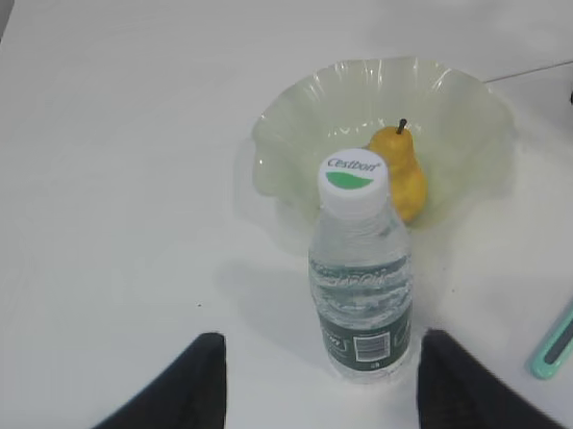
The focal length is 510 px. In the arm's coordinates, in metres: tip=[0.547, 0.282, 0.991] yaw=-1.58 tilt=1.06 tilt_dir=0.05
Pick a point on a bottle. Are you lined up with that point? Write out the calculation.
Bottle: at (358, 282)
Going straight down, the gripper lands: below the picture
Offset right in the picture ≈ 0.010 m
Offset up in the picture ≈ 0.094 m
Picture right, in the arm's axes = (cos(yaw), sin(yaw)) = (cos(-1.58), sin(-1.58)) = (-0.009, -1.000)
Picture up, in the arm's axes = (-sin(yaw), cos(yaw)) = (1.000, -0.009)
Move = offset right × picture right + offset up × picture up = 0.010 × (-0.009, -1.000) + 0.094 × (1.000, -0.009) = (0.094, -0.011) m
Goal = tip + move = (0.547, 0.282) + (0.094, -0.011) = (0.641, 0.271) m
Length of the move = √(0.094² + (-0.011)²) = 0.095 m
Lined up (within 0.02 m)? 0.095 ≥ 0.02, so no
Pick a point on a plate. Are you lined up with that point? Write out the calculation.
Plate: at (292, 124)
Going straight down, the gripper lands: below the picture
Offset right in the picture ≈ -0.043 m
Offset up in the picture ≈ 0.326 m
Picture right, in the arm's axes = (cos(yaw), sin(yaw)) = (cos(-1.58), sin(-1.58)) = (-0.009, -1.000)
Picture up, in the arm's axes = (-sin(yaw), cos(yaw)) = (1.000, -0.009)
Move = offset right × picture right + offset up × picture up = -0.043 × (-0.009, -1.000) + 0.326 × (1.000, -0.009) = (0.326, 0.040) m
Goal = tip + move = (0.547, 0.282) + (0.326, 0.040) = (0.873, 0.322) m
Length of the move = √(0.326² + 0.040²) = 0.328 m
Lined up (within 0.02 m)? 0.328 ≥ 0.02, so no
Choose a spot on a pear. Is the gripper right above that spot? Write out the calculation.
Pear: at (400, 178)
Going straight down, the gripper lands: below the picture
Offset right in the picture ≈ 0.046 m
Offset up in the picture ≈ 0.227 m
Picture right, in the arm's axes = (cos(yaw), sin(yaw)) = (cos(-1.58), sin(-1.58)) = (-0.009, -1.000)
Picture up, in the arm's axes = (-sin(yaw), cos(yaw)) = (1.000, -0.009)
Move = offset right × picture right + offset up × picture up = 0.046 × (-0.009, -1.000) + 0.227 × (1.000, -0.009) = (0.227, -0.048) m
Goal = tip + move = (0.547, 0.282) + (0.227, -0.048) = (0.774, 0.234) m
Length of the move = √(0.227² + (-0.048)²) = 0.232 m
Lined up (within 0.02 m)? 0.232 ≥ 0.02, so no
